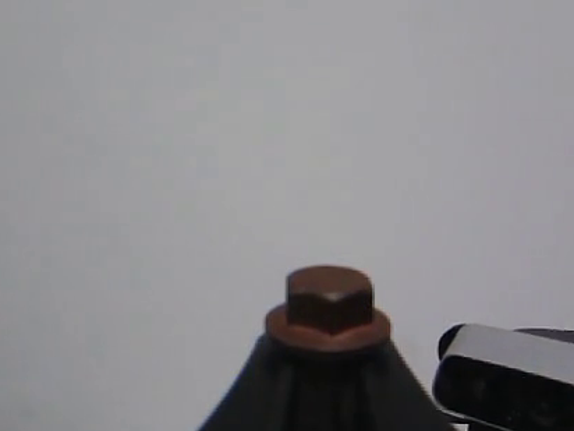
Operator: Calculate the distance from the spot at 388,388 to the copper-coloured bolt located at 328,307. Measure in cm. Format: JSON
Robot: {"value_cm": 1.5}
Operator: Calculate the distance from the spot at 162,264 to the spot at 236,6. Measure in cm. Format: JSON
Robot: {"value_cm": 26.6}
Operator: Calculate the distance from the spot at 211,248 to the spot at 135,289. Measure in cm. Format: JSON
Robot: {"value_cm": 9.8}
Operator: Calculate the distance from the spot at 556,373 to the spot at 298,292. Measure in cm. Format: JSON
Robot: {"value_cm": 12.7}
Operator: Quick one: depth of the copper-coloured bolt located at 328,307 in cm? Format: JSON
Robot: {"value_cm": 10.3}
